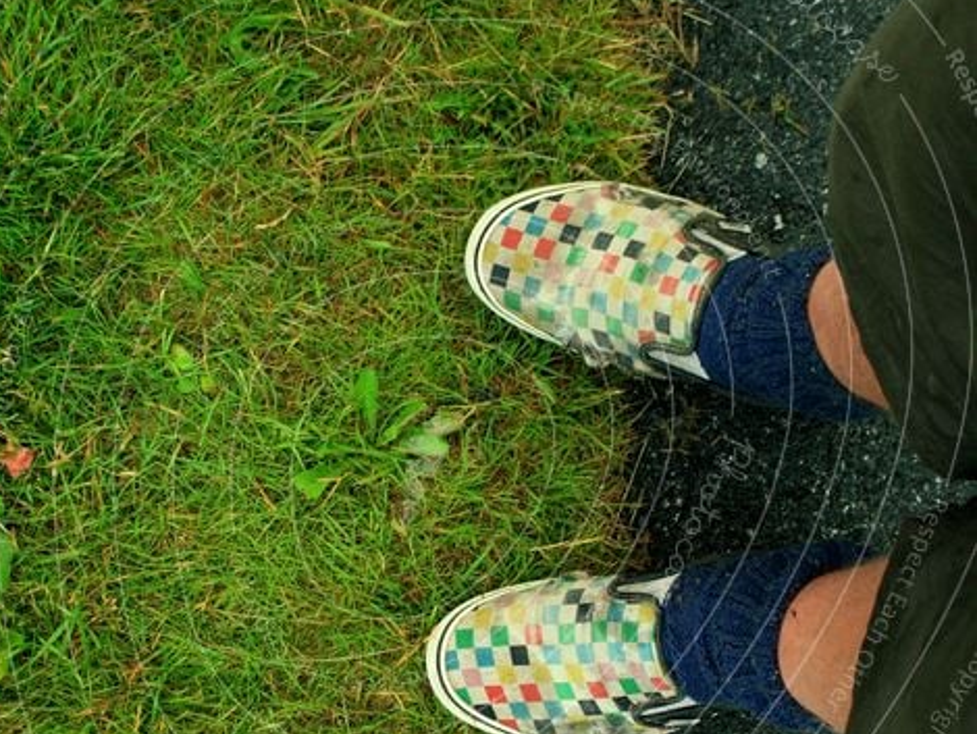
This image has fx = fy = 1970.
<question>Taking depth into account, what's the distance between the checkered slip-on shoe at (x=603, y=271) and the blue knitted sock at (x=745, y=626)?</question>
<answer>0.9 ft</answer>
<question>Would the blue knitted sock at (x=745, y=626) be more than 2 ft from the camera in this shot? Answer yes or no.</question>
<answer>yes</answer>
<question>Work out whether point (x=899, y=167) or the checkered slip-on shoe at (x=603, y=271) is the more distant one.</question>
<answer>the checkered slip-on shoe at (x=603, y=271)</answer>
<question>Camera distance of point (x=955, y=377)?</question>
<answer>3.4 ft</answer>
